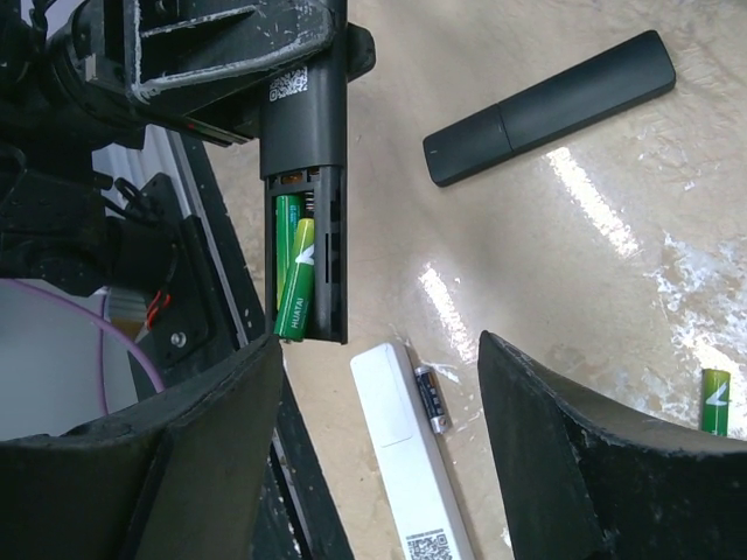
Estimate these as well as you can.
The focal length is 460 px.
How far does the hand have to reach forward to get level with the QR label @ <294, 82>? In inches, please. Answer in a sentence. The along-axis distance from the fingertips to the QR label @ <294, 82> works out to 3.0 inches.
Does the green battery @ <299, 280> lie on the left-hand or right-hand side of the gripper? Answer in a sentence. With respect to the fingers, the green battery @ <299, 280> is located on the left.
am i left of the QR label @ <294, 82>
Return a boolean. False
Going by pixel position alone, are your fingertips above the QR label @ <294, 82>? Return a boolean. False.
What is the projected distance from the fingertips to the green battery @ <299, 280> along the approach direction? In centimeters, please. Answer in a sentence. Along the gripper's pointing direction, the green battery @ <299, 280> lies ahead of the fingertips by 2.0 centimeters.
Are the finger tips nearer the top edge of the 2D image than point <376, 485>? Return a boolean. True.
